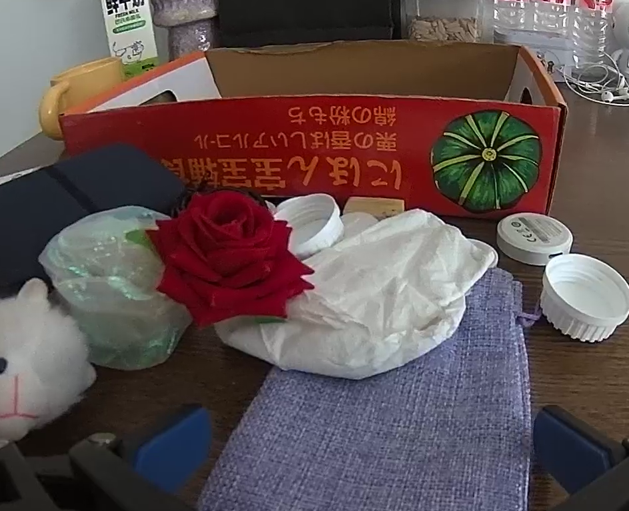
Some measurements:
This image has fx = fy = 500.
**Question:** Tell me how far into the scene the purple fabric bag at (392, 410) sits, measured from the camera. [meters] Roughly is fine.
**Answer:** 0.16m

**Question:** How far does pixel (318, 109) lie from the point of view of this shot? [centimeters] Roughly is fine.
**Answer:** 26cm

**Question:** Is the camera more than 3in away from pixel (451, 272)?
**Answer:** yes

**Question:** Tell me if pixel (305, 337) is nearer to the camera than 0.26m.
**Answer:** yes

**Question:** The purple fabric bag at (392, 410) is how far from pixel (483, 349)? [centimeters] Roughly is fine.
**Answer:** 4cm

